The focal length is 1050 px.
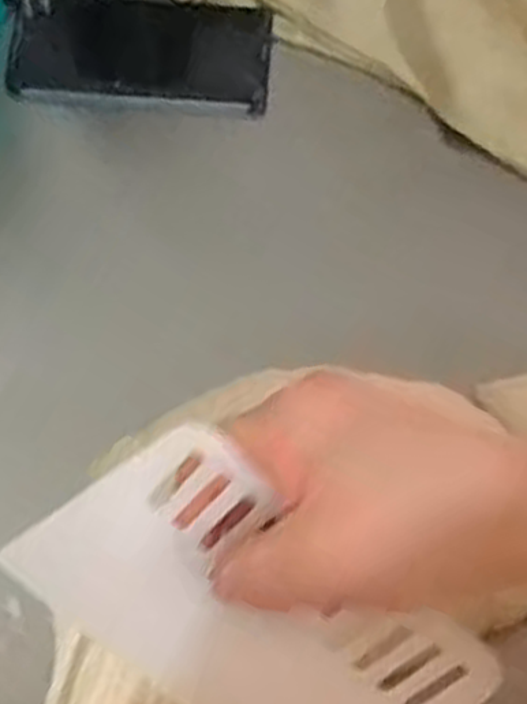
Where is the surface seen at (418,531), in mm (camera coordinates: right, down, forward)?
(47, 55, 323)

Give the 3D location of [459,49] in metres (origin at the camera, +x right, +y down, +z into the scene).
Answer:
(0.123, -0.190, 0.677)

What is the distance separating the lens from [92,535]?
0.38 meters

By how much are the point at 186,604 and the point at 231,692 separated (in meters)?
0.04

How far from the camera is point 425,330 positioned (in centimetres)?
61.8

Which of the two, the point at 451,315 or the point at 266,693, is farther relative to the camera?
the point at 451,315

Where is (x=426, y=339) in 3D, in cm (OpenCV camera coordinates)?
(9.4, -0.7, 61.6)

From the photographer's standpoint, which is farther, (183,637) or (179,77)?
(179,77)

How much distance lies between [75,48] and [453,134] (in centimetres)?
27.2

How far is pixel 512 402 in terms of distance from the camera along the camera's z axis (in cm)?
57.9

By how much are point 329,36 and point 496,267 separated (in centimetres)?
19.5

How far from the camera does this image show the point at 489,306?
620 millimetres

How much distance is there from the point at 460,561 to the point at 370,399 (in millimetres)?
60

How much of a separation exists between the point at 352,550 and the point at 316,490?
0.02 metres

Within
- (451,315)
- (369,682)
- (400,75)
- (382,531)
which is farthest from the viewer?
(400,75)

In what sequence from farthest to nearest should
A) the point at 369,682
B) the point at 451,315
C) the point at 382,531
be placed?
the point at 451,315, the point at 369,682, the point at 382,531

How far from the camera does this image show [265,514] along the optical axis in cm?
35.1

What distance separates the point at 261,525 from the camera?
1.157 feet

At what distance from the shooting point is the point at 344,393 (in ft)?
1.15

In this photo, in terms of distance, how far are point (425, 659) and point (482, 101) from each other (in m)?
0.42

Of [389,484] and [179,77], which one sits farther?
[179,77]

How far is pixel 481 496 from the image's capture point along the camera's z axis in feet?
1.07

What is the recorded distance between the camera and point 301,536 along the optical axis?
0.33 metres
